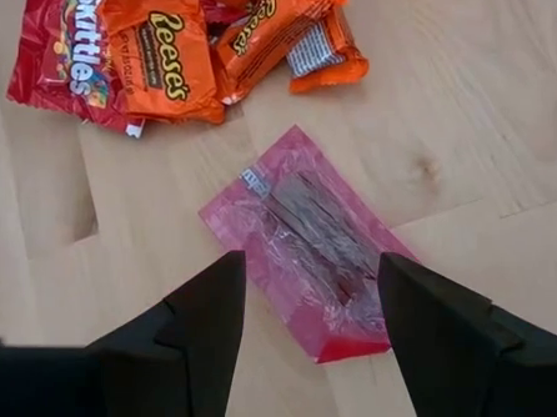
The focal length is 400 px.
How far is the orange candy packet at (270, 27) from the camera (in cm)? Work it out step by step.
Real span ≈ 2.5 cm
Edges: (252, 8), (290, 48)
Span in the image = √((290 - 252)² + (48 - 8)²) = 55 px
Distance = focal length · real span / span in the image = 400 · 2.5 / 55 = 18.2 cm
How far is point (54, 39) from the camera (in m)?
0.208
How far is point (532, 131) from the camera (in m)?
0.181
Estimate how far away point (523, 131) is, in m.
0.182
